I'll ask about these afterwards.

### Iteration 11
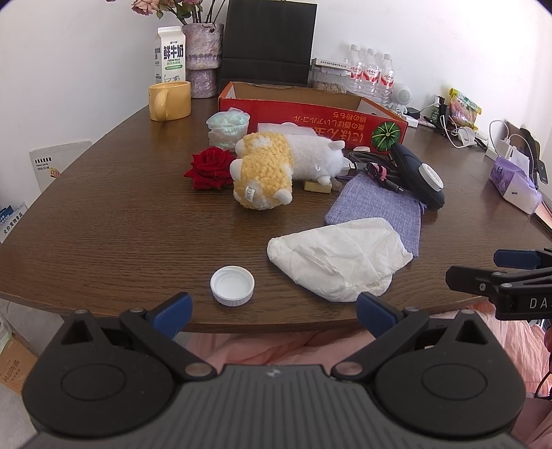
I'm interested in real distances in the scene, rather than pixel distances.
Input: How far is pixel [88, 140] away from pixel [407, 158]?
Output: 109 cm.
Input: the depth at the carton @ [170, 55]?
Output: 53 cm.
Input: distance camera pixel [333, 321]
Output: 17 cm.

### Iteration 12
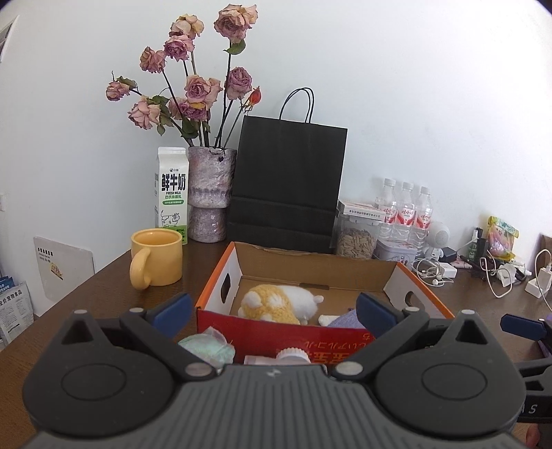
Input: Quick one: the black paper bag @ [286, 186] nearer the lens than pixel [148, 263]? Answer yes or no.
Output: No.
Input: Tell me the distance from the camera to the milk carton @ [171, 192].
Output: 56 cm.

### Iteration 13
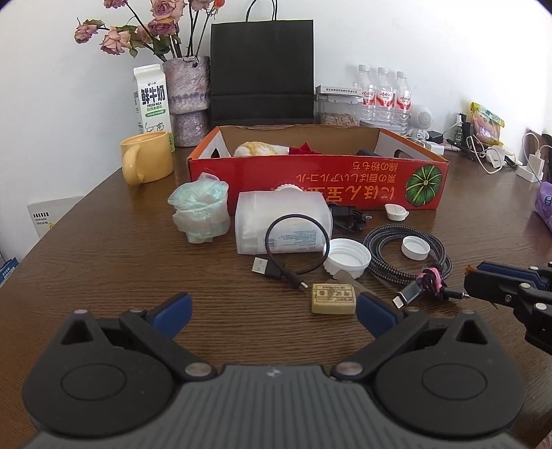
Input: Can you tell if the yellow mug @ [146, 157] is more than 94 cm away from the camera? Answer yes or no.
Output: No.
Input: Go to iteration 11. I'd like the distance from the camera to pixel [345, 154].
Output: 40 cm.

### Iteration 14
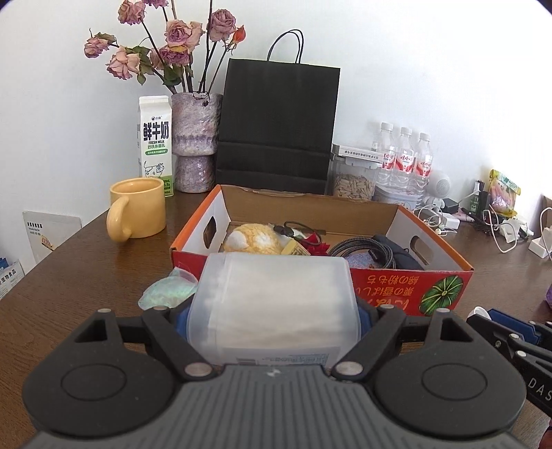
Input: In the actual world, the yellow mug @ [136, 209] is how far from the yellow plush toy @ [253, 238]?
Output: 20 cm.
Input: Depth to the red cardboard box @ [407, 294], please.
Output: 24 cm.
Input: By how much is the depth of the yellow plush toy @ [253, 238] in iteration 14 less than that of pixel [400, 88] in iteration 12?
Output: 34 cm.

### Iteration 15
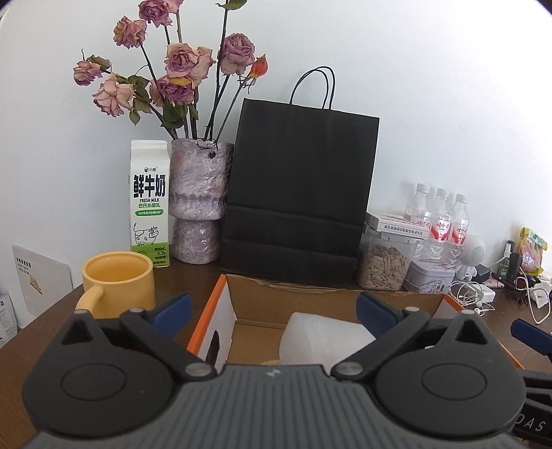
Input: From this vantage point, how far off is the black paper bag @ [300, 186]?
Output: 45 cm.
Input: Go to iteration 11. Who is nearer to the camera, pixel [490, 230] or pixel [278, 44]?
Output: Pixel [490, 230].
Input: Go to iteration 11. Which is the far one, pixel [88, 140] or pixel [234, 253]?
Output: Pixel [88, 140].
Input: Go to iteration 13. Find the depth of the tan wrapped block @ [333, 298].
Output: 17 cm.
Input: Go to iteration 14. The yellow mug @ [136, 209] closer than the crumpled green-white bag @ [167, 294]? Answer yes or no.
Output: No.
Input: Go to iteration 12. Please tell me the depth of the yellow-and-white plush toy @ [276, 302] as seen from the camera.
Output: 30 cm.
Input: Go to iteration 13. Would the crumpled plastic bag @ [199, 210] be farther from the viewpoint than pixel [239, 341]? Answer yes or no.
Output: Yes.
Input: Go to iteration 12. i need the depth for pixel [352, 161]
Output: 68 cm.
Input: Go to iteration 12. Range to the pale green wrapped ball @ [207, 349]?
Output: 22 cm.
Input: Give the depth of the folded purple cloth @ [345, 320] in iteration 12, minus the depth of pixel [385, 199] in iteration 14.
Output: -23 cm.
